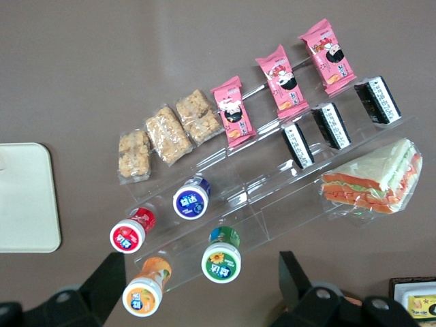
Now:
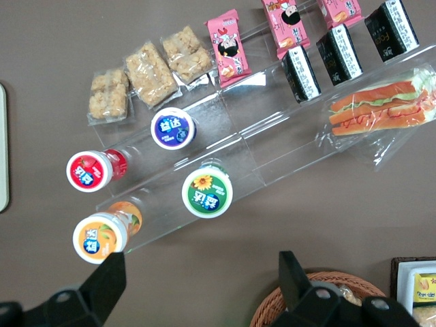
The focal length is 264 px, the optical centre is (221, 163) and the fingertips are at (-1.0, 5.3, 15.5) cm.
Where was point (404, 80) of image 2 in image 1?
[375, 175]
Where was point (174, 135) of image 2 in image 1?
[192, 208]
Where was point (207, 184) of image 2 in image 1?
[220, 259]
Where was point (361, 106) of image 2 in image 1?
[345, 186]
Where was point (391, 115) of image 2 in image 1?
[367, 200]
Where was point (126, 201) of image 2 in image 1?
[157, 257]
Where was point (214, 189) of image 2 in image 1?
[226, 262]
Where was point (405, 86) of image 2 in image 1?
[375, 185]
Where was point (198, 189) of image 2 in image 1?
[214, 262]
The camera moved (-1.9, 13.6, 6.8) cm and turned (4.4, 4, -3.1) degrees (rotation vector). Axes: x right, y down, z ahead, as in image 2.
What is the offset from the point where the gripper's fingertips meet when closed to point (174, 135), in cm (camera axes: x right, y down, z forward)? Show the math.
Same point in image 1: (192, 208)
Lens distortion: small
Without the rotation = (192, 208) rotated by (-4.4, -4, 3.1) degrees = (170, 228)
Shift in y = 228 − 135 = 93 px
Pixels from centre = 228 − 163 = 65 px
Depth = (focal length × move down − pixels from centre × move ahead) ÷ shift = (264 × 13.6 − 65 × 6.8) ÷ 93 = (3590.4 − 442) ÷ 93 = 3148.4 ÷ 93 = 33.9 cm
Right of the camera = (x − centre x) × depth ÷ focal length = (174 − 221) × 33.9 ÷ 264 = -6.0 cm
Down from the camera = (y − centre y) × depth ÷ focal length = (135 − 163) × 33.9 ÷ 264 = -3.6 cm
From the fingertips = (right, down, depth) − fingertips = (-6.0, -3.6, 33.9) − (-1.0, 5.3, 15.5) = (-5.0, -8.9, 18.4) cm
Would the fingertips close on that exact spot? no
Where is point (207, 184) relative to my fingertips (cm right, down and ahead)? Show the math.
Same point in image 1: (220, 259)
Lens distortion: small
Without the rotation = (220, 259) rotated by (-4.4, -4, 3.1) degrees = (195, 282)
Shift in y = 282 − 184 = 98 px
Pixels from centre = 282 − 163 = 119 px
Depth = (focal length × move down − pixels from centre × move ahead) ÷ shift = (264 × 13.6 − 119 × 6.8) ÷ 98 = (3590.4 − 809.2) ÷ 98 = 2781.2 ÷ 98 = 28.4 cm
Right of the camera = (x − centre x) × depth ÷ focal length = (207 − 221) × 28.4 ÷ 264 = -1.5 cm
Down from the camera = (y − centre y) × depth ÷ focal length = (184 − 163) × 28.4 ÷ 264 = 2.3 cm
From the fingertips = (right, down, depth) − fingertips = (-1.5, 2.3, 28.4) − (-1.0, 5.3, 15.5) = (-0.5, -3.0, 12.9) cm
Would the fingertips close on that exact spot? no
